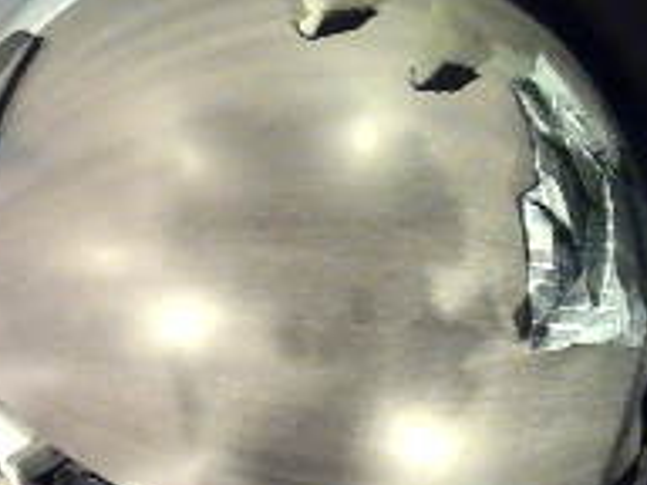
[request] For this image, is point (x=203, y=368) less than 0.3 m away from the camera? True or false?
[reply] True
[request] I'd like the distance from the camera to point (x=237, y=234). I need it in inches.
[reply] Roughly 7.6 in
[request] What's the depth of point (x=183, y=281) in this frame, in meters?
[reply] Roughly 0.185 m
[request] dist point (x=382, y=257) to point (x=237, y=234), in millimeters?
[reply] Roughly 108 mm
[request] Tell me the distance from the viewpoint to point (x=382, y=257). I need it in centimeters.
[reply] Roughly 19.0 cm
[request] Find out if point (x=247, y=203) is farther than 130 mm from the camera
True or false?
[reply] True
